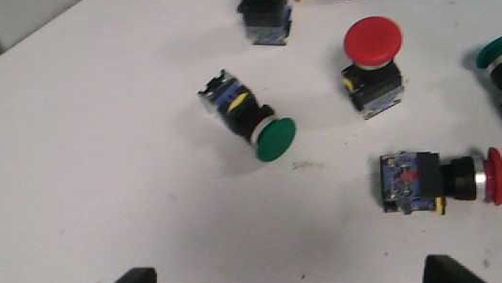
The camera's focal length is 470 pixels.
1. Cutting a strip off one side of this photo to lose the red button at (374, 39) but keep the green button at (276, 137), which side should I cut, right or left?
right
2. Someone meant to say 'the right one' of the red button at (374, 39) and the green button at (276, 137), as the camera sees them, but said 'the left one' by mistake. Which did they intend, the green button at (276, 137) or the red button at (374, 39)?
the red button
